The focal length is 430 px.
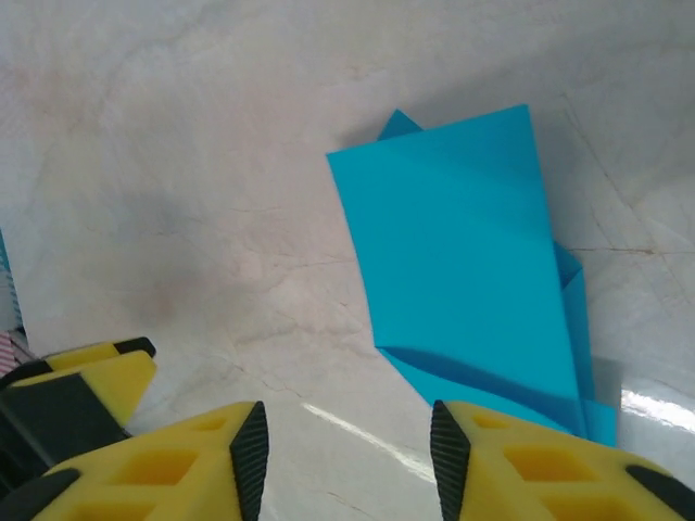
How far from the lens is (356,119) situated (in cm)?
18.8

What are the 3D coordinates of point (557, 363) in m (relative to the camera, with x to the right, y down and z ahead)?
(0.078, 0.037, 0.154)

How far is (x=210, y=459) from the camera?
0.066 metres

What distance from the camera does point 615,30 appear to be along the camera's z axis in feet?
0.421

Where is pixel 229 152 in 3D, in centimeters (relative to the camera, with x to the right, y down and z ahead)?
(-6.4, -6.2, 24.1)

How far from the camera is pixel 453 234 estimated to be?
0.171 meters

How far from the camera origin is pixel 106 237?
0.356m

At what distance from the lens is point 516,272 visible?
0.524 ft

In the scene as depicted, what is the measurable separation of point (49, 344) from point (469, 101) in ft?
1.843

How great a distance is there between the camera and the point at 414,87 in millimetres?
169

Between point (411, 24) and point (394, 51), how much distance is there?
0.037ft

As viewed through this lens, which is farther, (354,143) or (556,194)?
(354,143)

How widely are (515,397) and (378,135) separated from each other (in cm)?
12.1

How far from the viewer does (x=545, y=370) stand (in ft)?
0.515

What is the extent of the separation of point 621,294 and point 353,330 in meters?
0.120

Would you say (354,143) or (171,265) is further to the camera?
(171,265)

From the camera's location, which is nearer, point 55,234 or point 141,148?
point 141,148
